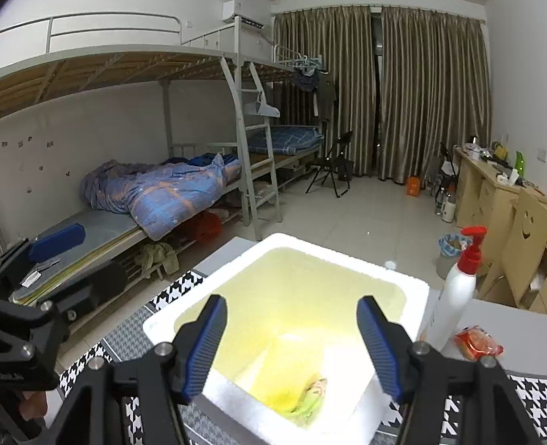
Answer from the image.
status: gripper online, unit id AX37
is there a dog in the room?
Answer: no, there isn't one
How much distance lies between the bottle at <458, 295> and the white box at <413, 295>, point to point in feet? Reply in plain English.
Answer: roughly 0.3 feet
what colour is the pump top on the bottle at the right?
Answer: the pump top is red.
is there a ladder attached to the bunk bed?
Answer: yes, there is
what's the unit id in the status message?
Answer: AX37
